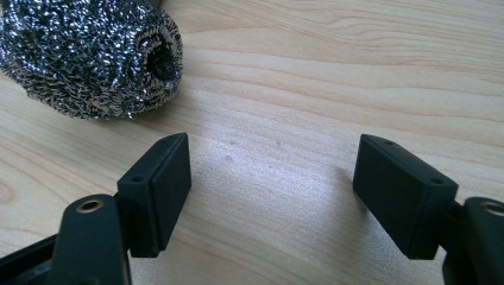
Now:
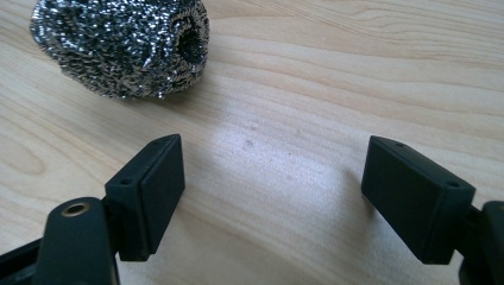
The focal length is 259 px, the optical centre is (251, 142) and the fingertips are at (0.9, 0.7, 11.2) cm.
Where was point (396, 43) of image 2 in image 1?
[372, 50]
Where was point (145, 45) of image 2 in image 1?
[111, 65]
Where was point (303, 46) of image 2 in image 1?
[280, 57]
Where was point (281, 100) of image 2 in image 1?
[260, 112]
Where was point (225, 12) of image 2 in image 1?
[201, 26]
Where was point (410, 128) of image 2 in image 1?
[390, 134]
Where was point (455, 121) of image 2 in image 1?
[433, 125]
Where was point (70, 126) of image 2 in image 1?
[42, 149]
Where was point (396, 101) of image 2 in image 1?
[375, 108]
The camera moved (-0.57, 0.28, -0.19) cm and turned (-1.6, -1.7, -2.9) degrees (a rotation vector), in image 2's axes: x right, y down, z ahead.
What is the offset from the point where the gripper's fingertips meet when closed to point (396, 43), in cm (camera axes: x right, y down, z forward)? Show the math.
Same point in image 1: (372, 50)
Lens distortion: small
Without the rotation = (372, 50) rotated by (1.6, 1.7, 2.9) degrees = (388, 47)
Parallax in x = 388 - 396 = -8 px, too small to triangulate
Depth ≈ 14.2 cm
Right of the camera = (x - centre x) × depth / focal length = (396 - 251) × 14.2 / 259 = 7.9 cm
Down from the camera = (y - centre y) × depth / focal length = (43 - 142) × 14.2 / 259 = -5.4 cm
From the fingertips = (right, down, depth) - fingertips = (7.9, -5.4, 14.2) - (0.9, 0.7, 11.2) = (7.0, -6.1, 3.0) cm
Between the fingers? no
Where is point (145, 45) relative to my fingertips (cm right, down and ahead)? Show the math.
Same point in image 1: (111, 65)
Lens distortion: small
Without the rotation = (111, 65) rotated by (1.6, 1.7, 2.9) degrees = (124, 52)
Parallax in x = 124 - 145 = -21 px
Pixels from centre = 124 - 251 = -127 px
Depth = (focal length × move right - pixels from centre × move ahead) / parallax = (259 × (-0.57) - (-127) × (-0.19)) / (-21) = (-147.63 - 24.13) / (-21) = -171.76 / (-21) = 8.2 cm
Right of the camera = (x - centre x) × depth / focal length = (145 - 251) × 8.2 / 259 = -3.4 cm
Down from the camera = (y - centre y) × depth / focal length = (45 - 142) × 8.2 / 259 = -3.1 cm
From the fingertips = (right, down, depth) - fingertips = (-3.4, -3.1, 8.2) - (0.9, 0.7, 11.2) = (-4.3, -3.8, -3.0) cm
Between the fingers? no
